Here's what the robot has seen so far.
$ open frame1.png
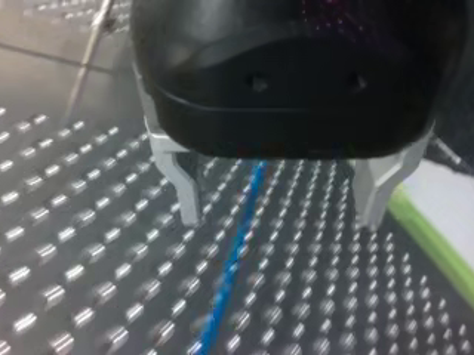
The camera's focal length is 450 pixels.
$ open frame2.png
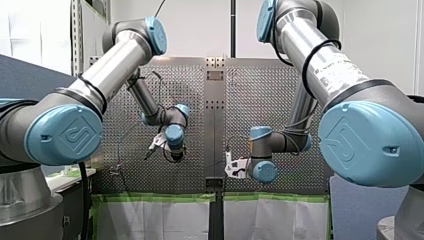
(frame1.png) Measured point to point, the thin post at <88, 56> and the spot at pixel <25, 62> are 5.1 cm apart.
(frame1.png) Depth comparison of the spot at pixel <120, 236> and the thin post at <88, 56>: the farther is the thin post at <88, 56>.
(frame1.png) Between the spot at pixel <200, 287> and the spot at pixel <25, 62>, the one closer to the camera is the spot at pixel <200, 287>.
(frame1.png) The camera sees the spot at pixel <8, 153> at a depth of 21.2 cm.
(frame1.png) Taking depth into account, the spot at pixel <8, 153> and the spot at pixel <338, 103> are 18.0 cm apart.
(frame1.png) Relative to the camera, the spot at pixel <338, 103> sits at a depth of 8.0 cm.
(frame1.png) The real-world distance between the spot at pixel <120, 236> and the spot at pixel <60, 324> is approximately 5.3 cm.
